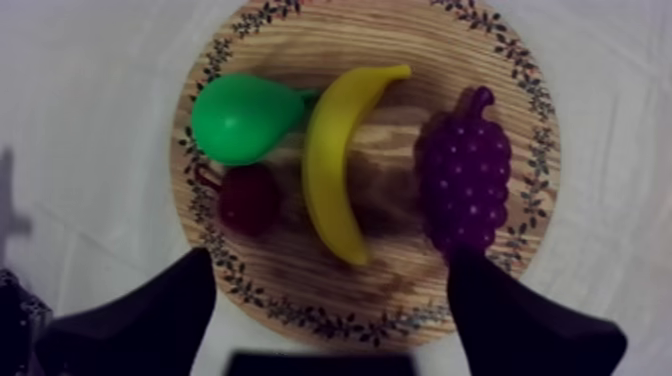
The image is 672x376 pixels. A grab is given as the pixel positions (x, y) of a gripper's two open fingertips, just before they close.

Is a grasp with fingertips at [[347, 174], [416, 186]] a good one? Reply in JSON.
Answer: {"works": false, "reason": "finger_hits_object"}

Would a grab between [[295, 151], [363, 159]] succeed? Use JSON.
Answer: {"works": true}

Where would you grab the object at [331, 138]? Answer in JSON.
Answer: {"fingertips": [[295, 141], [364, 158]]}

